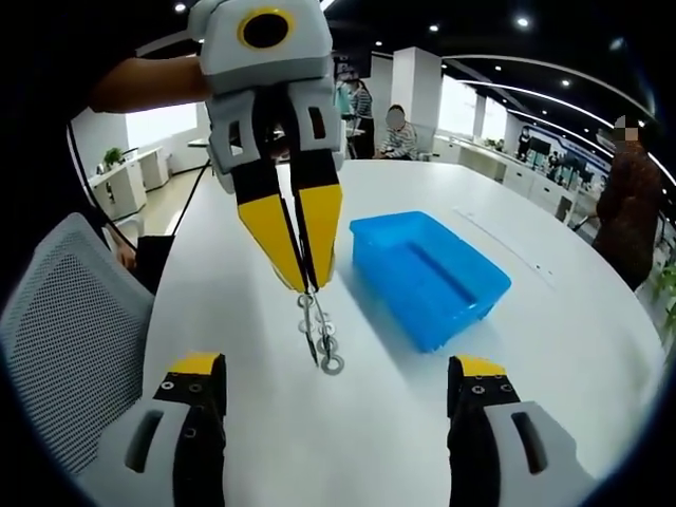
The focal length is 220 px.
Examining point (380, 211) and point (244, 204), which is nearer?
point (244, 204)

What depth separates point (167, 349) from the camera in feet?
0.520

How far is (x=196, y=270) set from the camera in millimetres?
254

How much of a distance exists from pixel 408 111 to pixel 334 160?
4343 millimetres

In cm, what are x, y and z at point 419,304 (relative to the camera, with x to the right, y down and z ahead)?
(6.6, 3.8, 17.2)

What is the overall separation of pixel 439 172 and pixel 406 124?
1.821m

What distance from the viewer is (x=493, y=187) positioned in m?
0.718

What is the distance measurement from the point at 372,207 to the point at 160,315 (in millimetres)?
396

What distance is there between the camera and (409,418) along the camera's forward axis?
5.23 inches

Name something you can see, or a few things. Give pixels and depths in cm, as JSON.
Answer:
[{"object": "washers", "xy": [330, 364], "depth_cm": 17.2}, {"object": "tweezers", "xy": [311, 346], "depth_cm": 18.5}]

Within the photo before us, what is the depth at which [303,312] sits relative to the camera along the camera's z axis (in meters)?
0.217

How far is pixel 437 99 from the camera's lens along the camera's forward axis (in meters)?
3.275

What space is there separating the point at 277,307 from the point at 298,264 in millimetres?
137

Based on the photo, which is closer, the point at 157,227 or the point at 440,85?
the point at 157,227

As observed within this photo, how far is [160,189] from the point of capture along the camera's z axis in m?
2.738

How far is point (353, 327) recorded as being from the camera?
20.6 centimetres

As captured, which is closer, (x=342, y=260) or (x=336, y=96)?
(x=342, y=260)

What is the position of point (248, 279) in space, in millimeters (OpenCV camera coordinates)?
(-108, 25, 250)
